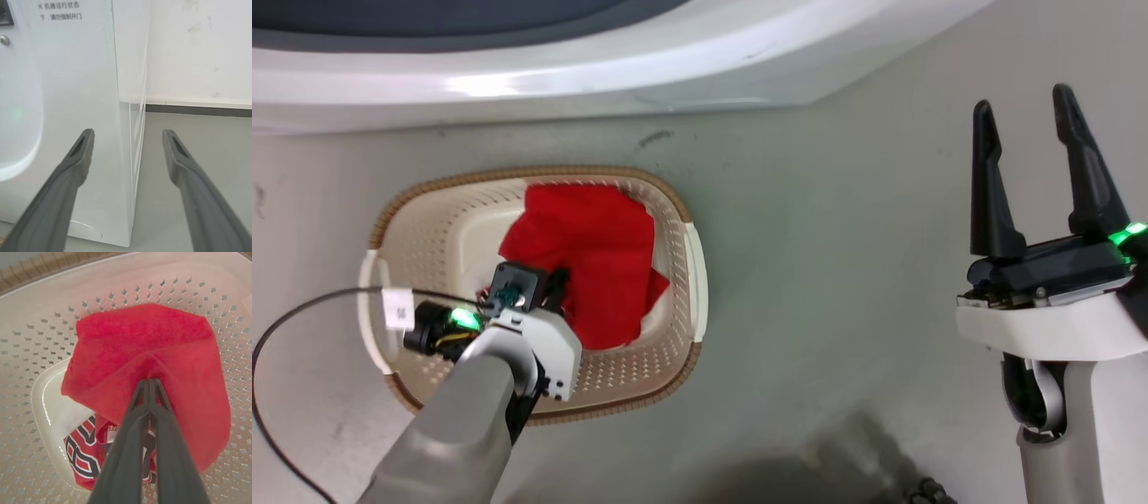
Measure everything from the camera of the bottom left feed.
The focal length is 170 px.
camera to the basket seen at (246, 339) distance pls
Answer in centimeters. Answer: 18 cm
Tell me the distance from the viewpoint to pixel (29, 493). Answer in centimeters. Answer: 19 cm
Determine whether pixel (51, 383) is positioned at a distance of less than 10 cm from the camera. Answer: No
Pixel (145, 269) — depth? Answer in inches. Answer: 6 in
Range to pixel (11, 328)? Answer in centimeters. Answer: 16 cm
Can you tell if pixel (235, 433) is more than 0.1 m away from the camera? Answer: Yes
